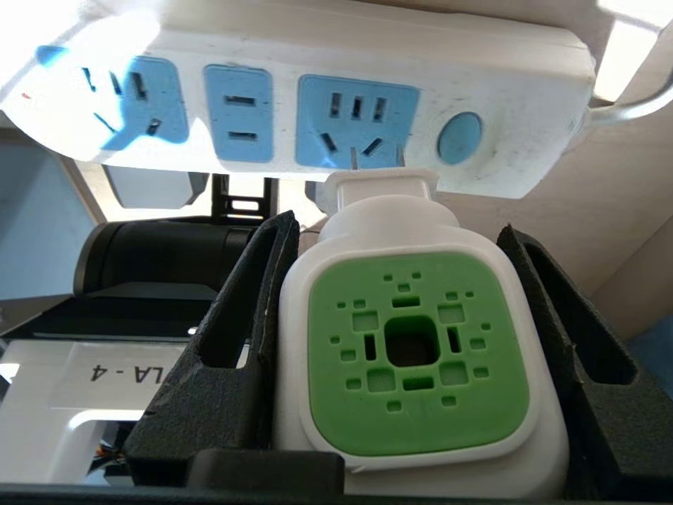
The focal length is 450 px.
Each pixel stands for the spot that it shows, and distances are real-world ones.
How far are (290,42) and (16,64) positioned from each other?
0.09 metres

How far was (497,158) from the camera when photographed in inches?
7.48

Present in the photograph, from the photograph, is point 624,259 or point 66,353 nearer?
point 66,353

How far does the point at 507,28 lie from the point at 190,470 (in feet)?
0.60

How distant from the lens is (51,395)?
1.015 feet

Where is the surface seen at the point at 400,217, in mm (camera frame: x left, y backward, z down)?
(-15, -106, -8)

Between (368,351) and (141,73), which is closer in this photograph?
(368,351)

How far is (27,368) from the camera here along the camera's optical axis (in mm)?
320

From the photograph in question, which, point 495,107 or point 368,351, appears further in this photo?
point 495,107

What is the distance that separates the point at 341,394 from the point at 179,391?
0.03 metres

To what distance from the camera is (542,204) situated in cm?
119.9

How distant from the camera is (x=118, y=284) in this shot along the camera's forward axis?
1.257 feet

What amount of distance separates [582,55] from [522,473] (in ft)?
0.53

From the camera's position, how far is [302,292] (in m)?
0.10

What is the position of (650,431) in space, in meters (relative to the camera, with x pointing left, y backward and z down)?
(-0.054, -0.074, 0.031)

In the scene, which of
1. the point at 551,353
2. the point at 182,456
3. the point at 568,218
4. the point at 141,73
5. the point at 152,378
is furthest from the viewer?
the point at 568,218

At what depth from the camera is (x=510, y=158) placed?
0.19 meters

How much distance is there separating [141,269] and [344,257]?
0.34 m

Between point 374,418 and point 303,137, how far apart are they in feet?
0.42

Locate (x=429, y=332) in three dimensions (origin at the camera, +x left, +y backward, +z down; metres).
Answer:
(-0.019, -0.091, 0.016)

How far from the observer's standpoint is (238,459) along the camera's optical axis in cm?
6.6

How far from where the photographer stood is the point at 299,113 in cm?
17.3

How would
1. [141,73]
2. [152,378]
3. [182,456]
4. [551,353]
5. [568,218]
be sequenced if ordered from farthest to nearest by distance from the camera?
[568,218]
[152,378]
[141,73]
[551,353]
[182,456]
